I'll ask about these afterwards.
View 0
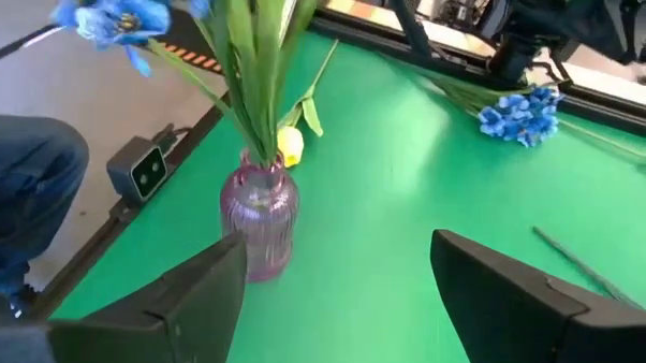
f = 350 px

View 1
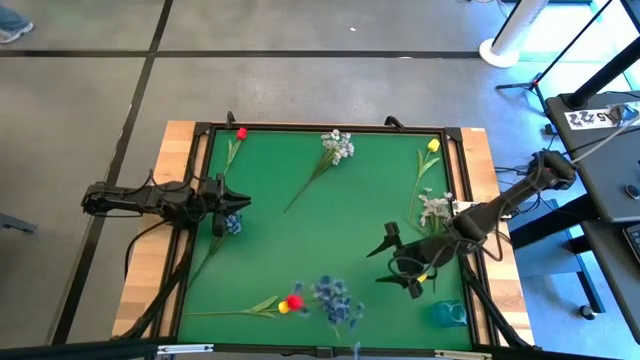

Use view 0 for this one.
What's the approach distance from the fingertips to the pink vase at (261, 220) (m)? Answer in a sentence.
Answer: The approach depth from the fingertips to the pink vase at (261, 220) is about 0.135m.
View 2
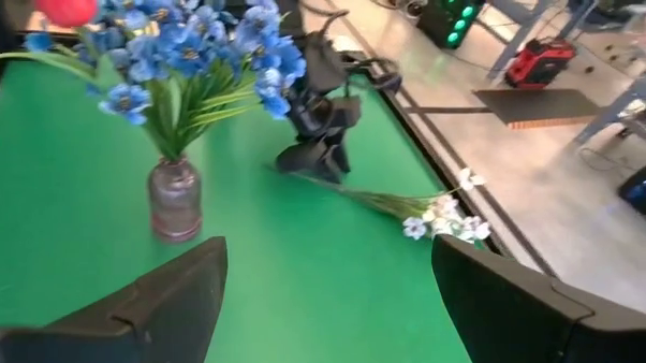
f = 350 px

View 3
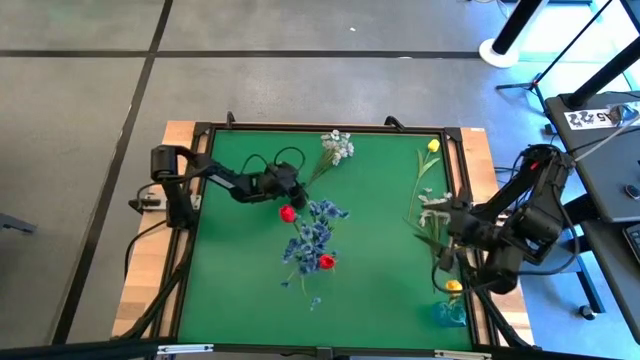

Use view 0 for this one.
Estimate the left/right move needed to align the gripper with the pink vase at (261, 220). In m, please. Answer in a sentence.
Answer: Compared with the fingertips, the pink vase at (261, 220) sits off to the side by 0.039m left.
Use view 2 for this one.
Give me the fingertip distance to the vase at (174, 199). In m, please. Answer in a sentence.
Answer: The Euclidean distance from the gripper fingertips to the vase at (174, 199) is 0.321m.
